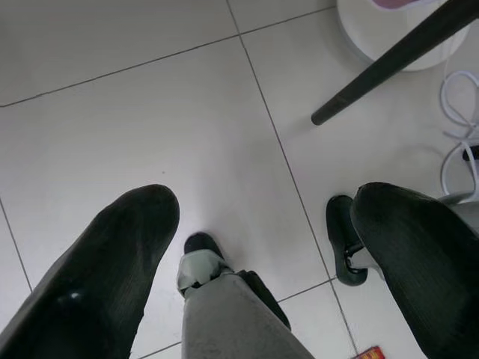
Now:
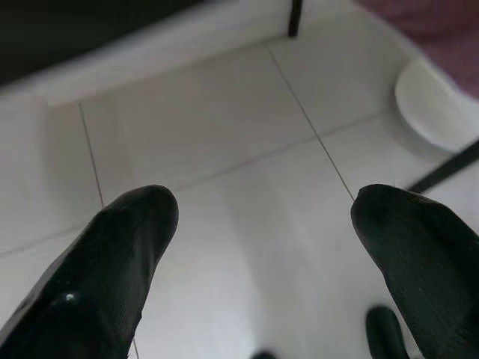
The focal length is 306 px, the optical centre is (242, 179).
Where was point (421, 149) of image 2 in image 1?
[354, 62]
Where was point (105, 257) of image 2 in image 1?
on the gripper
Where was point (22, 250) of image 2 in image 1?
out of view
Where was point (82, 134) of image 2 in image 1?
out of view
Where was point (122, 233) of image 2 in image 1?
on the gripper
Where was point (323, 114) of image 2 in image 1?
[250, 6]
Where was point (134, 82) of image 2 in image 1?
out of view
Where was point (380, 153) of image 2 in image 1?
[308, 63]
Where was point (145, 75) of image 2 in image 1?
out of view
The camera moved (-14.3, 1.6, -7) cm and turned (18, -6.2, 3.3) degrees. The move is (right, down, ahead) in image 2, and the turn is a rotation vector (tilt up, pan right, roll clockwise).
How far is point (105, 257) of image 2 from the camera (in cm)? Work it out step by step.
Match in image 1: it moves with the camera, so can't triangulate
Depth by eye ≈ 6.2 cm
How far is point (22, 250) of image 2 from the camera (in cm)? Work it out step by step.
Match in image 1: out of view, so can't triangulate
Depth by eye ≈ 71.3 cm
